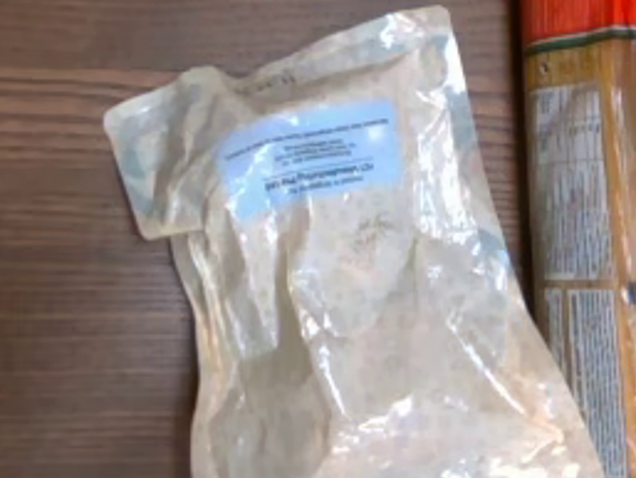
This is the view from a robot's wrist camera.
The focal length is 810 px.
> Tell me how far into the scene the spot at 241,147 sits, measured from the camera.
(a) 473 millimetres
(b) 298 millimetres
b
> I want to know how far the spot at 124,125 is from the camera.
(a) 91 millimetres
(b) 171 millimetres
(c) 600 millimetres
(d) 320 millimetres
d
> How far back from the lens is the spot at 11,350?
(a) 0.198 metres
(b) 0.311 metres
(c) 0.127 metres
b
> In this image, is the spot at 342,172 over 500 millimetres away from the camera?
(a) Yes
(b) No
b
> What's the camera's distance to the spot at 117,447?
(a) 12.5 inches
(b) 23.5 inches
a
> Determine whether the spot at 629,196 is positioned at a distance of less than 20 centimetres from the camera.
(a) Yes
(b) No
b
